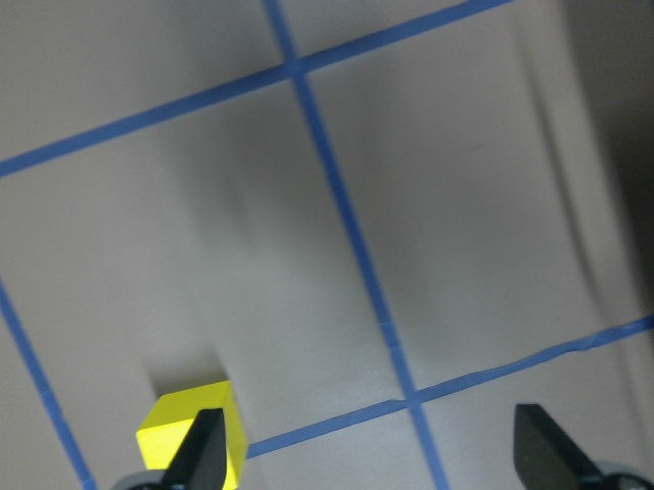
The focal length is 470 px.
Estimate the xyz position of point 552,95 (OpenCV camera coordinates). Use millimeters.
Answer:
(146, -100, 311)

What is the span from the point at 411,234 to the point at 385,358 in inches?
3.50

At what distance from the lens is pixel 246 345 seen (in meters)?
0.326

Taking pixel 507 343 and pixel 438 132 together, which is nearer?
pixel 438 132

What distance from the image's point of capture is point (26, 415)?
32.6cm

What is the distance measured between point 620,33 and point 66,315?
1.349ft

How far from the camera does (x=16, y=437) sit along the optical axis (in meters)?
0.328

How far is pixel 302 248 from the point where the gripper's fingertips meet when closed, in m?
0.170

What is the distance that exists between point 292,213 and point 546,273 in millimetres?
179

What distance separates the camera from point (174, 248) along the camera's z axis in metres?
0.315

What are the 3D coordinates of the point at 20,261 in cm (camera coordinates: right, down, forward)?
(-20.4, 1.0, 31.2)

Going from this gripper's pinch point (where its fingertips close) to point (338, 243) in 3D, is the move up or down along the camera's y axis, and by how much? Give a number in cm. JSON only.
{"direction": "up", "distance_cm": 6.0}

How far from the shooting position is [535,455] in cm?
12.9

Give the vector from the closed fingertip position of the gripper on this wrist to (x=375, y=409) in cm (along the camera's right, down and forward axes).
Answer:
(2.0, 5.8, 17.5)

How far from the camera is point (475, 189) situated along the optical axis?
31.7 centimetres

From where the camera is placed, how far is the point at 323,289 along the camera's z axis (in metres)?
0.322

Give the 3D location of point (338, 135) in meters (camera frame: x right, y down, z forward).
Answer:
(0.006, -0.073, 0.309)

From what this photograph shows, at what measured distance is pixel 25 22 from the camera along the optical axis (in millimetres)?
293

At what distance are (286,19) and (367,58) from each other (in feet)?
0.184

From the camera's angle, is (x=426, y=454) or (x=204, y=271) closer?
(x=204, y=271)

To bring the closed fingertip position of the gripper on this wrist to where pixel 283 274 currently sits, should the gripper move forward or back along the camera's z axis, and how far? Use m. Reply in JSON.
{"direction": "forward", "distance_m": 0.160}

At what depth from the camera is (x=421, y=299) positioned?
326 mm

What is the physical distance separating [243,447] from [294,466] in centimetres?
4.0

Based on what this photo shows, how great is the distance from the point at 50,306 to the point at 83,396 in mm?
66

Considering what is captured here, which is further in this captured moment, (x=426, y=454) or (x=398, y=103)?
(x=426, y=454)
